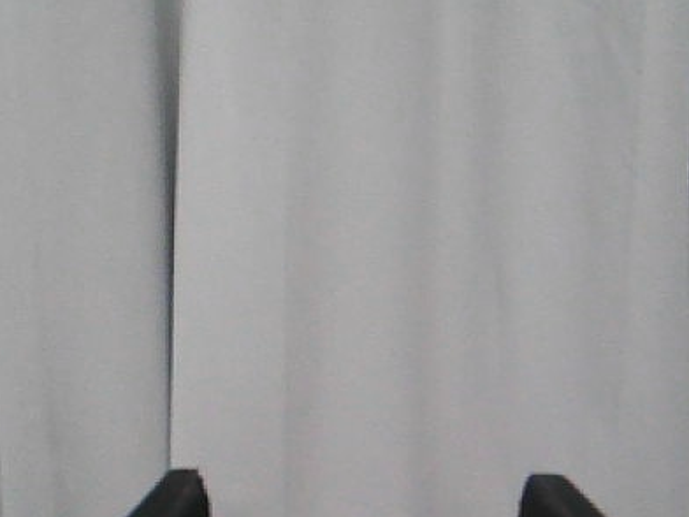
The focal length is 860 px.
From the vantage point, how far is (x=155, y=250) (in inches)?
22.60

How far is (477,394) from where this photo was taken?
605 mm

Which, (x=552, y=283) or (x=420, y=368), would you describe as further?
(x=420, y=368)

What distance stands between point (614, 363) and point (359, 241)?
0.19m

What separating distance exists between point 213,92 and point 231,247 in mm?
97

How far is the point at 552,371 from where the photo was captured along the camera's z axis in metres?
0.58

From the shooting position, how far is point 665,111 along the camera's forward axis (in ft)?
1.76

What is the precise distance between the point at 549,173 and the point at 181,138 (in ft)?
0.76

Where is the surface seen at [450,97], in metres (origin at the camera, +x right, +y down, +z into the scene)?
(0.069, -0.104, 0.561)

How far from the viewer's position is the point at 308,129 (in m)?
0.54

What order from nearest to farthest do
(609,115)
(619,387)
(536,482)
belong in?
(536,482) → (609,115) → (619,387)

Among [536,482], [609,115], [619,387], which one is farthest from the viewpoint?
[619,387]

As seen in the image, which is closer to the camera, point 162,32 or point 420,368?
point 162,32

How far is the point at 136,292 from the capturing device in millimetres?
582

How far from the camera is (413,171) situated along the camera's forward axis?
568mm

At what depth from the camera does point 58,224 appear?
57.2 centimetres

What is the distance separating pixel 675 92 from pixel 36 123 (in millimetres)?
398

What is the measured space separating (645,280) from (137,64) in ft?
1.16

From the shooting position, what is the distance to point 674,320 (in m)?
0.58

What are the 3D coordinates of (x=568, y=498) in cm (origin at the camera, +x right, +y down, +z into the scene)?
(2.7, 2.9, 10.3)

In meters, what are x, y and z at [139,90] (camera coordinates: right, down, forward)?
(-0.128, -0.105, 0.553)

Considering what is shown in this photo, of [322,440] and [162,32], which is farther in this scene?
[322,440]
